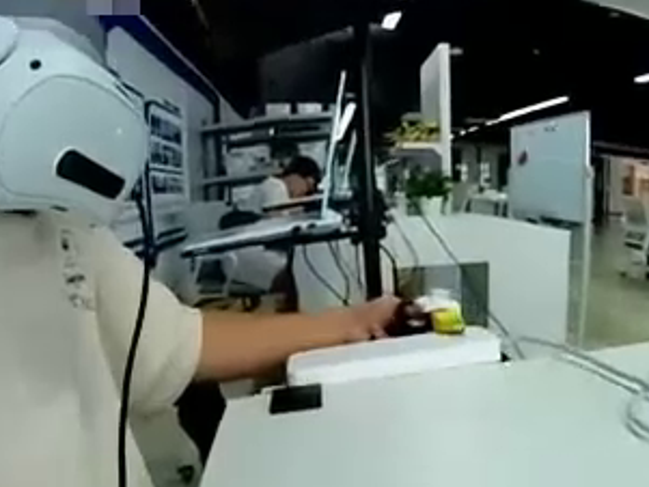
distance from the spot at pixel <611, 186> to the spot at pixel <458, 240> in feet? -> 12.3 ft.
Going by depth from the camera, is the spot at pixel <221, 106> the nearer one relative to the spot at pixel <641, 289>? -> No.
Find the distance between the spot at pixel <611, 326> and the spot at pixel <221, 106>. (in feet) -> 16.9 ft.
